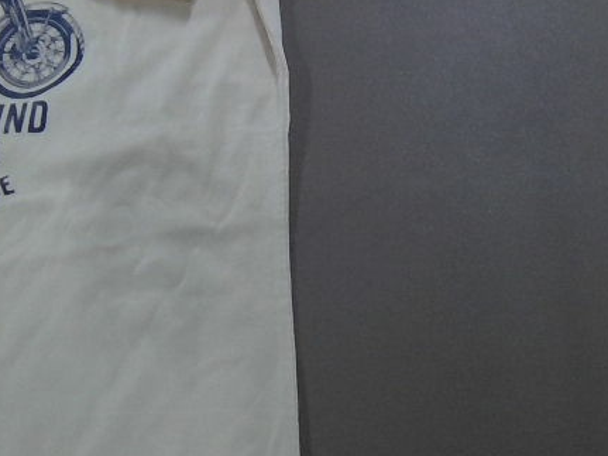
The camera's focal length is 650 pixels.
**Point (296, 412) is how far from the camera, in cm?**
26.5 cm

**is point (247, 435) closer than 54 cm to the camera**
yep

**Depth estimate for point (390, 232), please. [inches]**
11.3 in

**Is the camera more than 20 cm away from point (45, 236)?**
yep

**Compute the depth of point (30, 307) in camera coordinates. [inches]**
11.4 in

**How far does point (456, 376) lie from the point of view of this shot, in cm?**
26.4 cm

